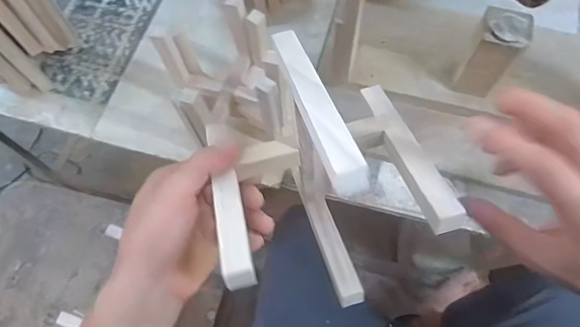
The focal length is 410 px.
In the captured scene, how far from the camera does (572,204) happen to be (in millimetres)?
246

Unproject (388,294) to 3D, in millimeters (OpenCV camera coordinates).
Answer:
(279, 369, 1154)

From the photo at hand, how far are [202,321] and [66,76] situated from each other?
1.591ft

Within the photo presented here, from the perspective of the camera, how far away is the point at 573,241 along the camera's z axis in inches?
10.21

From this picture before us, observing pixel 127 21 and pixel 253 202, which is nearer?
pixel 253 202

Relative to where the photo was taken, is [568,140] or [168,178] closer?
[568,140]

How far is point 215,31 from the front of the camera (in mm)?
694

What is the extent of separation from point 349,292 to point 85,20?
67.5 cm

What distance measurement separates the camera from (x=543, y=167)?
0.25 metres

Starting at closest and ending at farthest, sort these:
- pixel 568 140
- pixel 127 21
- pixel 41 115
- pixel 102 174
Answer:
pixel 568 140
pixel 41 115
pixel 127 21
pixel 102 174

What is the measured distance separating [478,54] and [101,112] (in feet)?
1.84

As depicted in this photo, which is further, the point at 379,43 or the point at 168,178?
the point at 379,43

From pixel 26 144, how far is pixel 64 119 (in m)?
0.82

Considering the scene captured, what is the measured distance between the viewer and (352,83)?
61.6 cm

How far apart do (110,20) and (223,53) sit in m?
0.22

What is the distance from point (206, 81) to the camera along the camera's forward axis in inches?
22.70

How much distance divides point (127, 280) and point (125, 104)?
432 millimetres

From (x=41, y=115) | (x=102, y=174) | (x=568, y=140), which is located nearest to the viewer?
(x=568, y=140)

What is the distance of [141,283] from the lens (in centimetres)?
28.3

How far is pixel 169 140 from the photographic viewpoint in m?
0.62

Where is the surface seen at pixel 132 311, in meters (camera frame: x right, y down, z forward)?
(-0.109, 0.102, 0.281)

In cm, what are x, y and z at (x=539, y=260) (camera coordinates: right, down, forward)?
(17.4, 6.7, 28.5)

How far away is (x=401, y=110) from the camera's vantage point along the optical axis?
2.042 ft
